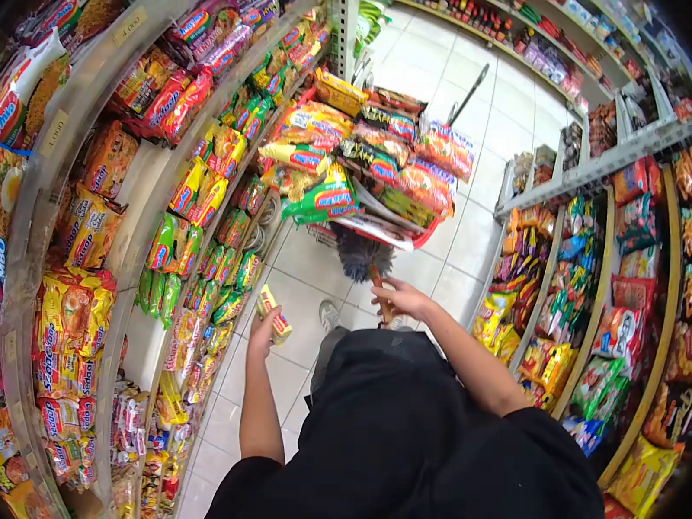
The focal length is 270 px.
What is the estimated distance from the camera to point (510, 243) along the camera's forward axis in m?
1.069

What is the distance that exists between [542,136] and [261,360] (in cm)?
214.9

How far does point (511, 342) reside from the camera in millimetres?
923

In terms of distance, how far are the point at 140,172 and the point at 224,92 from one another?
8.90 inches

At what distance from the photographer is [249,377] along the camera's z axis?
1.464 ft

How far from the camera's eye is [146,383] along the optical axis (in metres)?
0.579

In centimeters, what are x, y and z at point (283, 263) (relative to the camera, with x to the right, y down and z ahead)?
(-30.5, 1.7, 128.0)

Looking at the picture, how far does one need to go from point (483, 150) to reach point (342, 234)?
1215 millimetres

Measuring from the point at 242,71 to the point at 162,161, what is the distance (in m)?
0.242

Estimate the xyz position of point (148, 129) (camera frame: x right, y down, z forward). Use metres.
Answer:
(-0.335, -0.225, 0.324)

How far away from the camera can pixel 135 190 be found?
1.236 feet

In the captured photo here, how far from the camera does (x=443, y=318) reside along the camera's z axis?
44.2 centimetres

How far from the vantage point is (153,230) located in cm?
41.0

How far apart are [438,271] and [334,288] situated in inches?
21.10

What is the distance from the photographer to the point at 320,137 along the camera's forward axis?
0.435 meters

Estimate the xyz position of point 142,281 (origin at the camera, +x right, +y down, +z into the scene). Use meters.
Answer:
(-0.506, 0.055, 0.525)

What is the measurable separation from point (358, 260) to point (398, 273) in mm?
716

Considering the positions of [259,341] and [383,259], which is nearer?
[259,341]

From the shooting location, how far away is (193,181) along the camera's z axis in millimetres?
475
